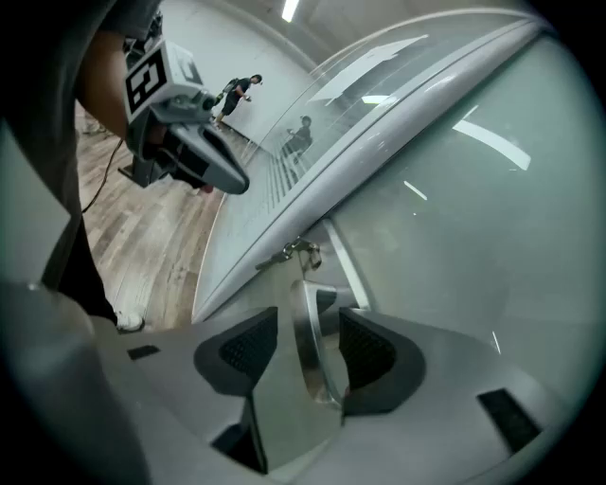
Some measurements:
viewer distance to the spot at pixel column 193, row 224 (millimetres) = 1139
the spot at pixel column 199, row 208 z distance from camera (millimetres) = 1229
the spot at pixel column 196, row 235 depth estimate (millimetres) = 1129
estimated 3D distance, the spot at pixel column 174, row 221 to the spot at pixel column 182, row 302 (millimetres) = 703
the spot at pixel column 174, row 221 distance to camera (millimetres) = 1011
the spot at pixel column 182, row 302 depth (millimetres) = 860
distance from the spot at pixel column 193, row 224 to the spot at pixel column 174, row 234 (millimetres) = 204
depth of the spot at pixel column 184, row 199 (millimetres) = 1134
